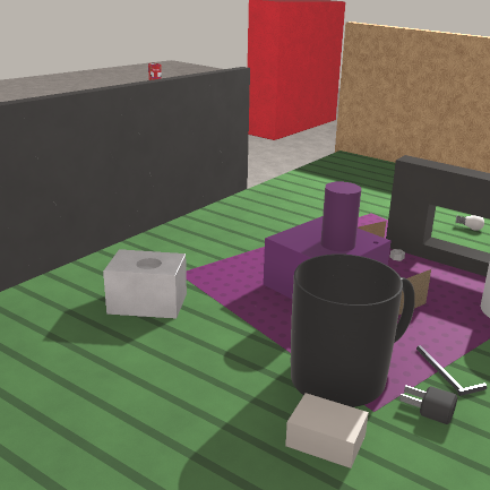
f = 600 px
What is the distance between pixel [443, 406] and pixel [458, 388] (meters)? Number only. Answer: 0.049
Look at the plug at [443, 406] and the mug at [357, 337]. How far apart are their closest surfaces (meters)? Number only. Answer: 0.017
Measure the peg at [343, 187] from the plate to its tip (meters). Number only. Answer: 0.065
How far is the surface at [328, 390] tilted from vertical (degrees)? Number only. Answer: 3
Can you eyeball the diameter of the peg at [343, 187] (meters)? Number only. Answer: 0.038
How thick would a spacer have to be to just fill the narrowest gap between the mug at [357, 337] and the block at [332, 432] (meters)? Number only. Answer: 0.018
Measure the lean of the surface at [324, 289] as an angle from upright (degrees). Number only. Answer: 1
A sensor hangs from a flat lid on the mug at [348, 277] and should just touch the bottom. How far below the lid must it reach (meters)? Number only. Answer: 0.097
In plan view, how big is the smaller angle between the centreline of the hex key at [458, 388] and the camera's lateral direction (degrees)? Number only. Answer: 73
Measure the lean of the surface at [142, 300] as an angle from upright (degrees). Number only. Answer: 0
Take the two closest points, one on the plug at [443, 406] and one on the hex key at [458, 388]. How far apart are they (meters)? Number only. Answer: 0.019
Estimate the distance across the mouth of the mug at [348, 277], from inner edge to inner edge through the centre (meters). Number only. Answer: 0.087
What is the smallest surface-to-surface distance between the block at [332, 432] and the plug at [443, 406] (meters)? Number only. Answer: 0.048
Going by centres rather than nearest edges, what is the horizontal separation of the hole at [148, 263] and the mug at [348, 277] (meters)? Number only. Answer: 0.216
